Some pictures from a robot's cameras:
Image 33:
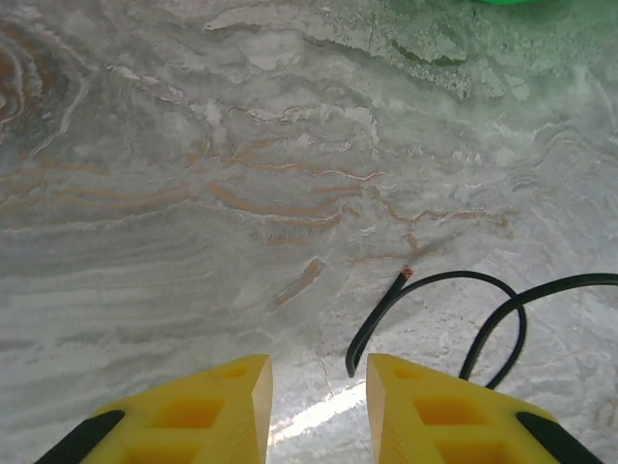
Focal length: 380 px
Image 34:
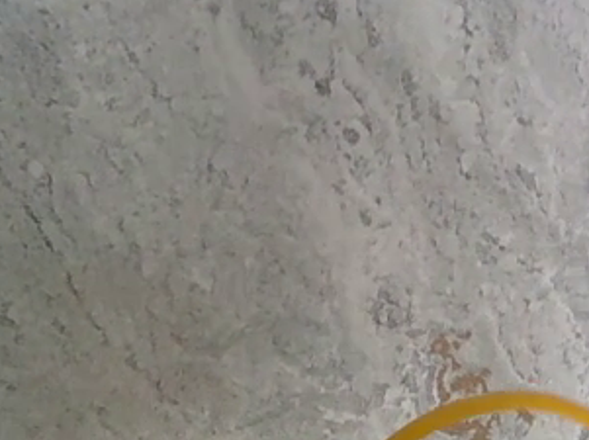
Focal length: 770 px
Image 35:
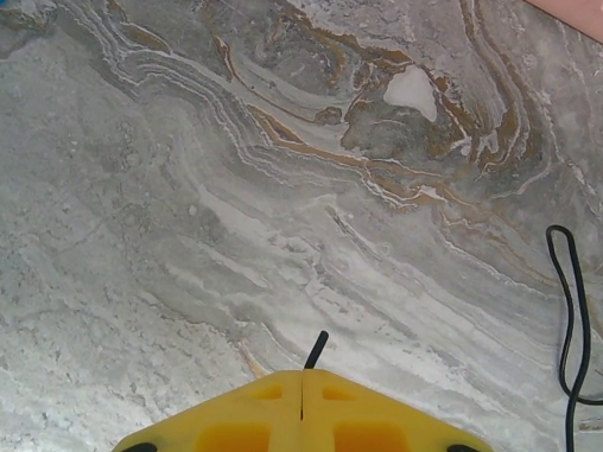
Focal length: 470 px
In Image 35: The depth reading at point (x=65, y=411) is fourteen centimetres.
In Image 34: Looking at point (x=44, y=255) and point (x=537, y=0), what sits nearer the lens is point (x=44, y=255).
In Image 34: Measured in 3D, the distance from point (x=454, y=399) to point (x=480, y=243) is three centimetres.
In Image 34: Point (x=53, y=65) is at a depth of nine centimetres.
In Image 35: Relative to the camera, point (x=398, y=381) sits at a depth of sixteen centimetres.
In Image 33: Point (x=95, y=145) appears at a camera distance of thirteen centimetres.
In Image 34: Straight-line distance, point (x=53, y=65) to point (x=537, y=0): seven centimetres.
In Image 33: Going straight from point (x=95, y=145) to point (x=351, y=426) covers fourteen centimetres.
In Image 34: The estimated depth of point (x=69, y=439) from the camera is ten centimetres.
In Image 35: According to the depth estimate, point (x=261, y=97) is sixteen centimetres from the camera.
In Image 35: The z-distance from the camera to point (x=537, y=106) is eighteen centimetres.
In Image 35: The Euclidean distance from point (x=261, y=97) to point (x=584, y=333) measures fifteen centimetres.
